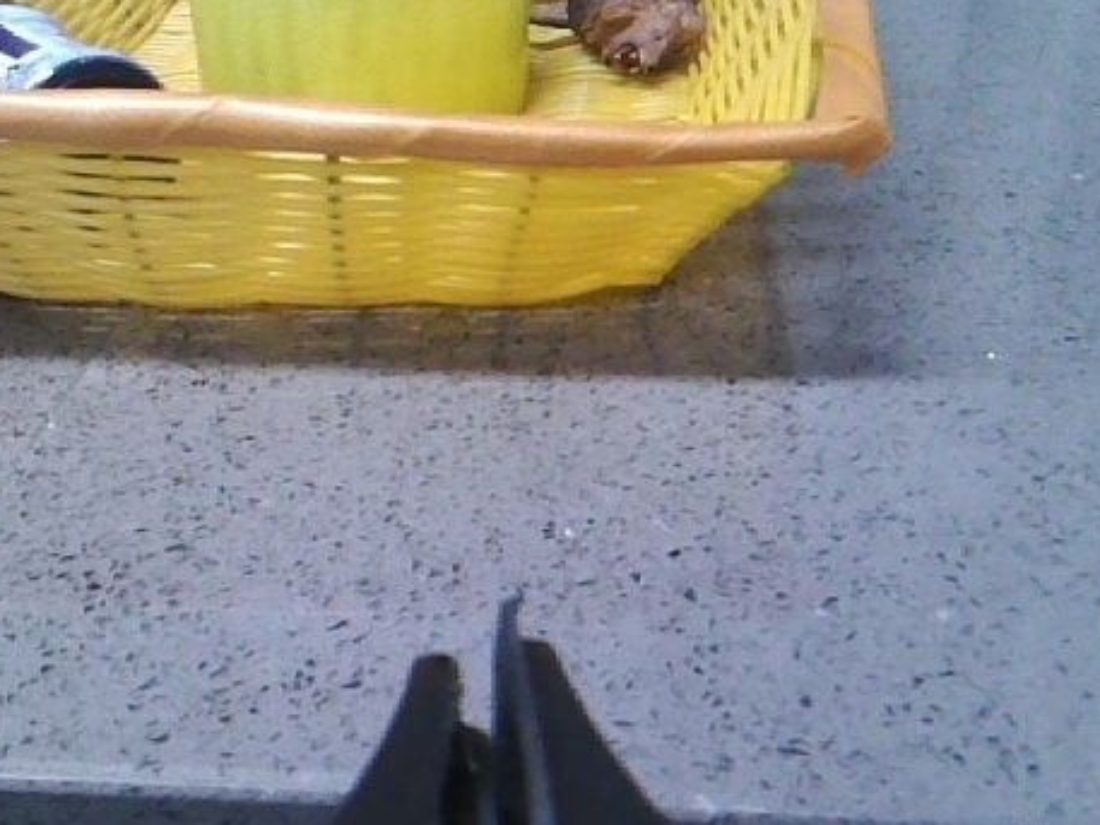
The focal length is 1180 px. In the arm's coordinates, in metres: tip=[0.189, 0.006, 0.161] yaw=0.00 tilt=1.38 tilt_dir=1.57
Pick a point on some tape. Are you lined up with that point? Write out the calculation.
Tape: pixel (364, 10)
Where the gripper would land, going straight down: below the image
Offset right in the image ≈ -0.031 m
Offset up in the image ≈ 0.270 m
Image right, in the arm's axes = (cos(yaw), sin(yaw)) = (cos(0.00), sin(0.00)) = (1.000, 0.000)
Image up, in the arm's axes = (-sin(yaw), cos(yaw)) = (0.000, 1.000)
Move = offset right × image right + offset up × image up = -0.031 × (1.000, 0.000) + 0.270 × (0.000, 1.000) = (-0.031, 0.270) m
New position = tip + move = (0.189, 0.006) + (-0.031, 0.270) = (0.158, 0.276) m
Length of the move = √((-0.031)² + 0.270²) = 0.272 m
Lined up (within 0.02 m)? 0.272 ≥ 0.02, so no
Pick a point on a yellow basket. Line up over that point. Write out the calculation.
Yellow basket: pixel (304, 205)
Where the gripper would land, going straight down: below the image
Offset right in the image ≈ -0.037 m
Offset up in the image ≈ 0.156 m
Image right, in the arm's axes = (cos(yaw), sin(yaw)) = (cos(0.00), sin(0.00)) = (1.000, 0.000)
Image up, in the arm's axes = (-sin(yaw), cos(yaw)) = (0.000, 1.000)
Move = offset right × image right + offset up × image up = -0.037 × (1.000, 0.000) + 0.156 × (0.000, 1.000) = (-0.037, 0.156) m
New position = tip + move = (0.189, 0.006) + (-0.037, 0.156) = (0.152, 0.162) m
Length of the move = √((-0.037)² + 0.156²) = 0.160 m
Lined up to begin with (within 0.02 m)? 0.160 ≥ 0.02, so no
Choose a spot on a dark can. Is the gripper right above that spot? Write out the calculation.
Dark can: pixel (30, 44)
Where the gripper would land, going straight down: below the image
Offset right in the image ≈ -0.114 m
Offset up in the image ≈ 0.232 m
Image right, in the arm's axes = (cos(yaw), sin(yaw)) = (cos(0.00), sin(0.00)) = (1.000, 0.000)
Image up, in the arm's axes = (-sin(yaw), cos(yaw)) = (0.000, 1.000)
Move = offset right × image right + offset up × image up = -0.114 × (1.000, 0.000) + 0.232 × (0.000, 1.000) = (-0.114, 0.232) m
New position = tip + move = (0.189, 0.006) + (-0.114, 0.232) = (0.075, 0.238) m
Length of the move = √((-0.114)² + 0.232²) = 0.258 m
Lined up (within 0.02 m)? 0.258 ≥ 0.02, so no
